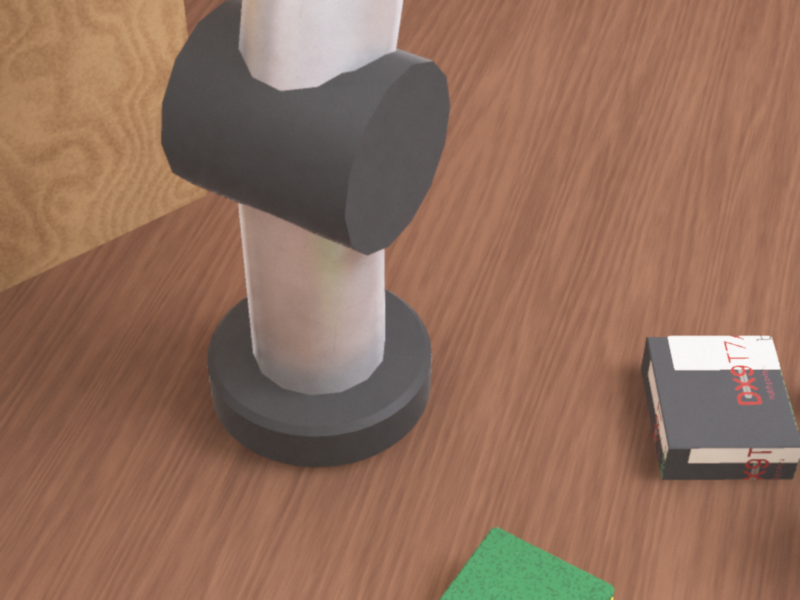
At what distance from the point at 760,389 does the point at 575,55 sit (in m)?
0.392

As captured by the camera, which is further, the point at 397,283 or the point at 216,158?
the point at 397,283

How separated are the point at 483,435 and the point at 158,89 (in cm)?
30.6

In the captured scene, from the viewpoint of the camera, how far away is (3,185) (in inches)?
33.55

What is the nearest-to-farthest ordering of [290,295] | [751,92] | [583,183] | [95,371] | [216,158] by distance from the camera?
[216,158], [290,295], [95,371], [583,183], [751,92]

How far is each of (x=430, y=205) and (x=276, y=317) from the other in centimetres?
24.1

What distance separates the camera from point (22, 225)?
87.9cm

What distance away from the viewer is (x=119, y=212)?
36.48 inches

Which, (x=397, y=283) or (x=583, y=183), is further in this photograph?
(x=583, y=183)

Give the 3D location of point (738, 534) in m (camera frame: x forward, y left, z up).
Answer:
(0.761, -0.186, -0.129)

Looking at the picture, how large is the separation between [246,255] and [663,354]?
10.07 inches

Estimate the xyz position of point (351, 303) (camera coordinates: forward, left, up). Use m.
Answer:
(0.747, 0.026, -0.002)

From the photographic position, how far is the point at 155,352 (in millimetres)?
860

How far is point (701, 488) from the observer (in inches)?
30.88

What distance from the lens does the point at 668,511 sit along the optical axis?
0.772m

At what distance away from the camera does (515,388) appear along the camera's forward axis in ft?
2.753

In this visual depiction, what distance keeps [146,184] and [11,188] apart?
0.100m

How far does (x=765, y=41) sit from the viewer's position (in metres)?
1.113

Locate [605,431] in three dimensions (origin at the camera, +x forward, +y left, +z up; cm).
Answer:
(81.5, -12.1, -7.7)

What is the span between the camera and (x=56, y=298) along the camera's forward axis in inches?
35.21

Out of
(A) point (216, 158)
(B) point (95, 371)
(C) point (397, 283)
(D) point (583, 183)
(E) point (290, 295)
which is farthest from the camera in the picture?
(D) point (583, 183)

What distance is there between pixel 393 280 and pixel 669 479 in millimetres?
229
